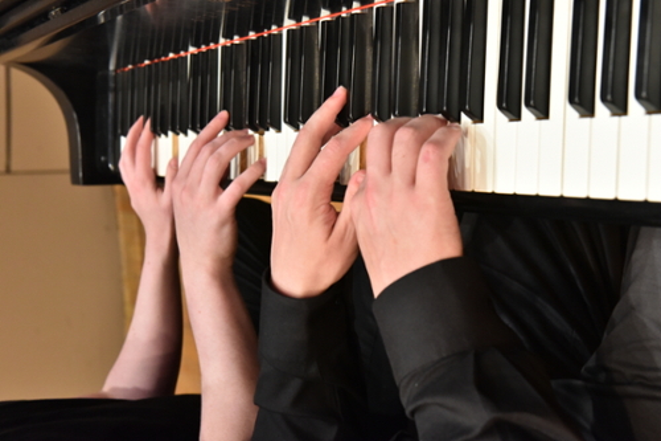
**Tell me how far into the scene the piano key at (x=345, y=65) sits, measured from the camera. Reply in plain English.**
The camera sees the piano key at (x=345, y=65) at a depth of 793 mm.

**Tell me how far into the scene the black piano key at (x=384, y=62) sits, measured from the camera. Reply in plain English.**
The camera sees the black piano key at (x=384, y=62) at a depth of 768 mm.

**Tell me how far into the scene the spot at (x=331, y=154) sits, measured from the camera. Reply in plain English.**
The camera sees the spot at (x=331, y=154) at a depth of 760 mm.

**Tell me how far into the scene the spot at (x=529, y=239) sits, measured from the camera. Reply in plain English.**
The camera sees the spot at (x=529, y=239) at a depth of 849 mm.

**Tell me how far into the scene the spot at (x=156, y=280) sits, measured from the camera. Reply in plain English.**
The camera sees the spot at (x=156, y=280) at a depth of 1108 mm.

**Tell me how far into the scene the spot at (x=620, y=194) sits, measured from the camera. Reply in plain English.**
The camera sees the spot at (x=620, y=194) at a depth of 649 mm.

